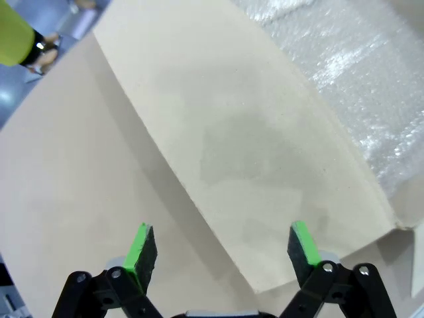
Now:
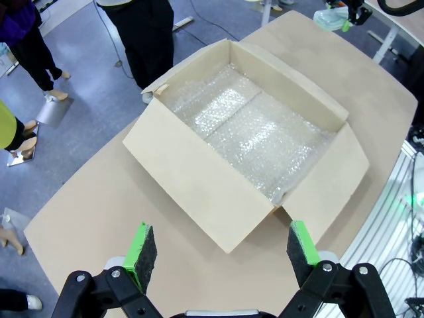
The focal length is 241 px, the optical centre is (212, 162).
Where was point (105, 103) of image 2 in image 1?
hidden
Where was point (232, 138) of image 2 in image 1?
[307, 41]
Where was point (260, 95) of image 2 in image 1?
out of view
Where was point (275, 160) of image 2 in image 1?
[383, 105]
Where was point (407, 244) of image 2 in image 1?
out of view
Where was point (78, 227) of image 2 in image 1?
[25, 174]
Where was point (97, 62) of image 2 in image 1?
out of view
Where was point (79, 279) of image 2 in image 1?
on the gripper
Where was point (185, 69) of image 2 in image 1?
out of view
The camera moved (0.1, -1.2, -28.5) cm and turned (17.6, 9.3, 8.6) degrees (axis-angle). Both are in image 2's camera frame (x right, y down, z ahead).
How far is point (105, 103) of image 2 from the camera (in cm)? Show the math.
Same point in image 1: hidden, so can't triangulate
Depth: about 173.0 cm
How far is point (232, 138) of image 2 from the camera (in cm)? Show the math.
Same point in image 1: (307, 41)
Lens distortion: too large to triangulate
Depth: about 56.6 cm
